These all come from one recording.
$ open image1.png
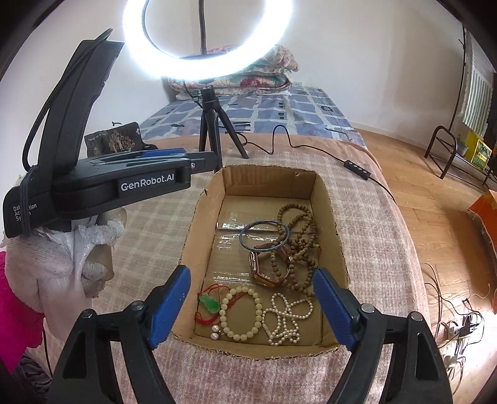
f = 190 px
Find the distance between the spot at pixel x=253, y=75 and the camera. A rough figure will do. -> 34 in.
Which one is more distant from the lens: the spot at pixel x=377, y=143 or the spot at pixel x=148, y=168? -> The spot at pixel x=377, y=143.
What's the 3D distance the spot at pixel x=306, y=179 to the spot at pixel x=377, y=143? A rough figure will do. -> 55 in.
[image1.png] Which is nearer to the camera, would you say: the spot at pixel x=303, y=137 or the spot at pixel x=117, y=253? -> The spot at pixel x=117, y=253.
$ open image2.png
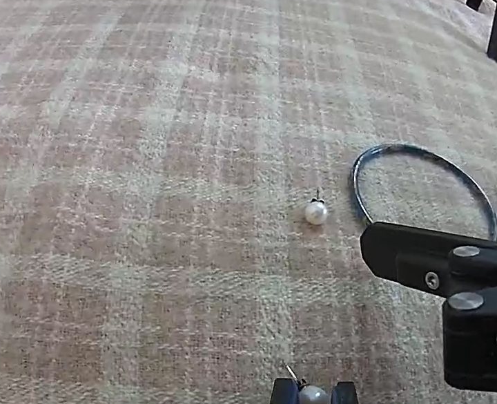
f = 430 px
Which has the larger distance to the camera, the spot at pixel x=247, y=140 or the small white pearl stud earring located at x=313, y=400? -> The spot at pixel x=247, y=140.
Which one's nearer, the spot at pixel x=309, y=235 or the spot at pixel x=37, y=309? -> The spot at pixel x=37, y=309.
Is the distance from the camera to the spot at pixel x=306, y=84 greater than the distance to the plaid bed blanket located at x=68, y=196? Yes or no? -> Yes.
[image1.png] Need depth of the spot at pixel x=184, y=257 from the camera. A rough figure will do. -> 8 in.
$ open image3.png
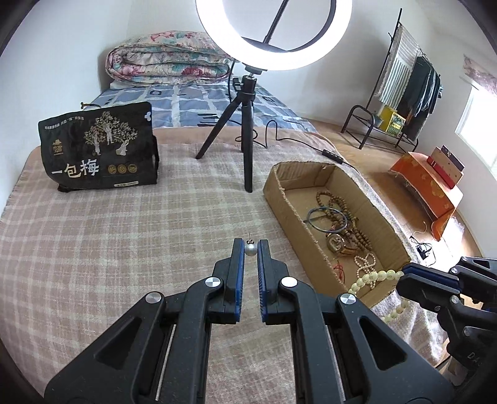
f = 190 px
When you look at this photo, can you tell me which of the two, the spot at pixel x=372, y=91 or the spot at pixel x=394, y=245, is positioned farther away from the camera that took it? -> The spot at pixel x=372, y=91.
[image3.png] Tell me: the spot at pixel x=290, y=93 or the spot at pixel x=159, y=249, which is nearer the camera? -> The spot at pixel x=159, y=249.
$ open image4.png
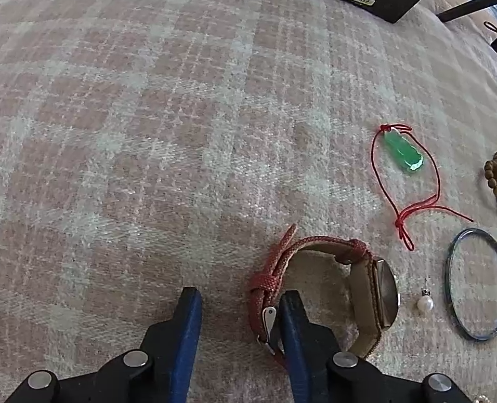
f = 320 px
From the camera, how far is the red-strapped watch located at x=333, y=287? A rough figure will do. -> 5 in.
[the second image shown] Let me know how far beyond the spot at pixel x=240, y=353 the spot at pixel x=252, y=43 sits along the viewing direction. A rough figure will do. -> 4 in.
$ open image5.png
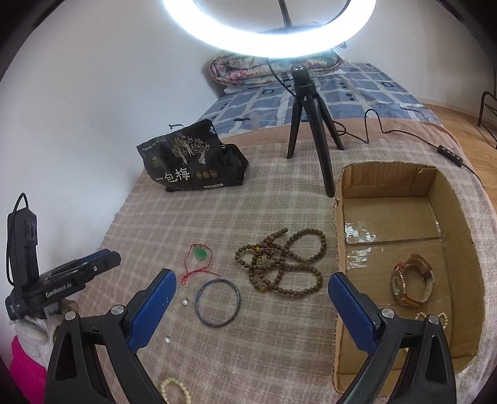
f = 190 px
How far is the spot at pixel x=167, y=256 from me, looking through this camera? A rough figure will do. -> 13 in.
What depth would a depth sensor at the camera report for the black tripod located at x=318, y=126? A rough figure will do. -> 10 in.
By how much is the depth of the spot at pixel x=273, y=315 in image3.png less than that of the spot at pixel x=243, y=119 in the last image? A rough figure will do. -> 21 in.
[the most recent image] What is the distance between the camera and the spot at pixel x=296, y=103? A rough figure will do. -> 10 in.
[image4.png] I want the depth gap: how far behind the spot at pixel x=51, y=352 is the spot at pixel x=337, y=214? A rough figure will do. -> 2 in.
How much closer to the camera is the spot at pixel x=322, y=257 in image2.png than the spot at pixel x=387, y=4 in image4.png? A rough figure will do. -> 3 in.
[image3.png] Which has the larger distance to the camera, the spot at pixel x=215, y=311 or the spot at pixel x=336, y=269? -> The spot at pixel x=336, y=269.
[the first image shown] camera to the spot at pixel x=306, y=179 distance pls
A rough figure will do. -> 12 in.
